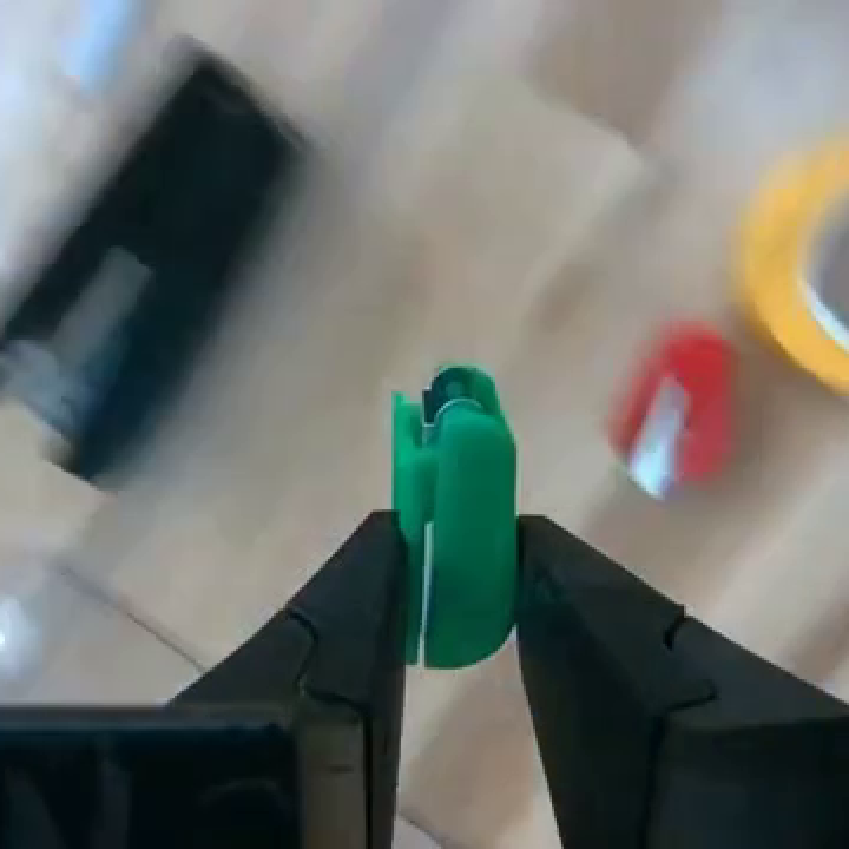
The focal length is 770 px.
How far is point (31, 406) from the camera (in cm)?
22.4
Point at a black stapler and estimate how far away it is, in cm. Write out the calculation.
Pixel: (123, 260)
Endpoints: (76, 222), (216, 327)
Apparent size = √((216 − 76)² + (327 − 222)²) = 175 px
Real size ≈ 4.6 cm
Distance = focal length × real size / apparent size = 770 × 4.6 / 175 = 20.2 cm
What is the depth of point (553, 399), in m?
0.223
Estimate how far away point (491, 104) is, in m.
0.208
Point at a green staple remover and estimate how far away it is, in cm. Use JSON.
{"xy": [451, 508], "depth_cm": 9.4}
